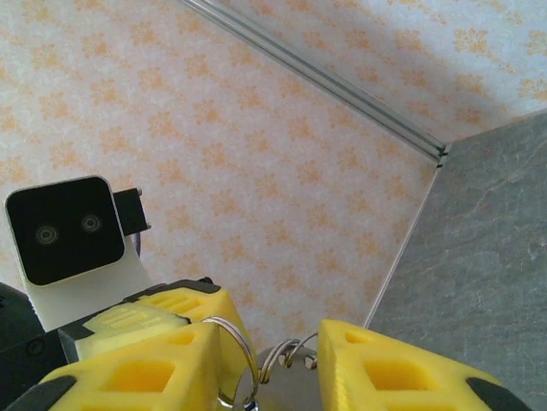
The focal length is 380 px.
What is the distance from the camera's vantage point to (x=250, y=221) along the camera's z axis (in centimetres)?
76.1

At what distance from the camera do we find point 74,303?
16.2 cm

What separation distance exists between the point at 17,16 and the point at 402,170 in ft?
2.723

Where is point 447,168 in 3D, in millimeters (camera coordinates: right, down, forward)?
(339, -72, 728)

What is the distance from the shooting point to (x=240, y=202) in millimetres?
758

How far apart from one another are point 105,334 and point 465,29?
582mm

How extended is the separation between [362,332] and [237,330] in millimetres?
45

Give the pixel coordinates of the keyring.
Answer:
[267, 373]

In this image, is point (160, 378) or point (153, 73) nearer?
point (160, 378)

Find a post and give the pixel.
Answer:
(294, 59)

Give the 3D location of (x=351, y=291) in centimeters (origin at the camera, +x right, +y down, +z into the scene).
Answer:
(16.5, 18.1, 79.9)

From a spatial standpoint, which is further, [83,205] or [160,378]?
[83,205]

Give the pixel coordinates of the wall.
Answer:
[198, 111]

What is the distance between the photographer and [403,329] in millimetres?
601

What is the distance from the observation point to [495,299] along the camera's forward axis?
0.468 meters

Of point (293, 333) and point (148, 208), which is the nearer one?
point (148, 208)

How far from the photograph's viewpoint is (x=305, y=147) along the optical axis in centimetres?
78.9

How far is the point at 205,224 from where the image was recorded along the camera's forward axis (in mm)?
743

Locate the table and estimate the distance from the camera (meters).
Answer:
[505, 255], 0.489 meters

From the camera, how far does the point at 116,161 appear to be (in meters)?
0.713

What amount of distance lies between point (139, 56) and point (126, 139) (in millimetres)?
169
